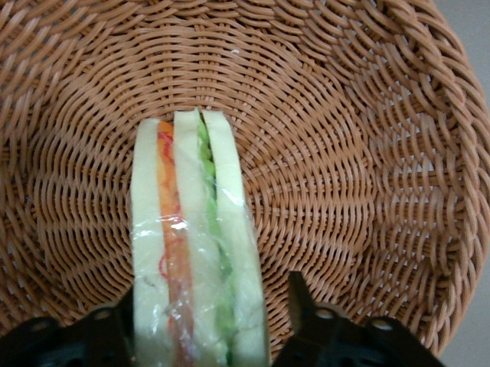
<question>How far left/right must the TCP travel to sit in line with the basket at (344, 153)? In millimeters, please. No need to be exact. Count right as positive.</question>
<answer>+72</answer>
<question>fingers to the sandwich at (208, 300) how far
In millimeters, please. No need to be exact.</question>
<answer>55</answer>
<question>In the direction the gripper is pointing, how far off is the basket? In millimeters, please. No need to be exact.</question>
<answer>28</answer>
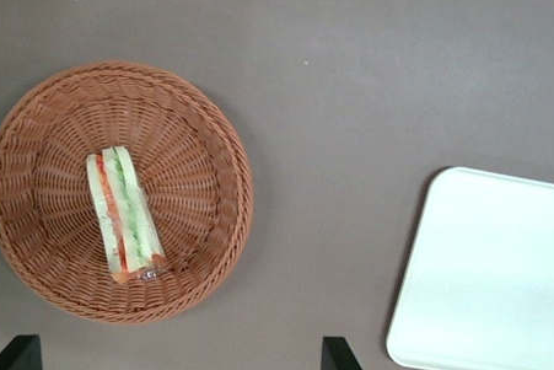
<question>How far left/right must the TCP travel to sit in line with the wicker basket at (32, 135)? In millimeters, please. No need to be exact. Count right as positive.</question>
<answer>-197</answer>
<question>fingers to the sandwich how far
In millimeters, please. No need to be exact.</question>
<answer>339</answer>
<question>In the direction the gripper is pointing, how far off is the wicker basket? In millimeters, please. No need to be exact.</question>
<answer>384</answer>
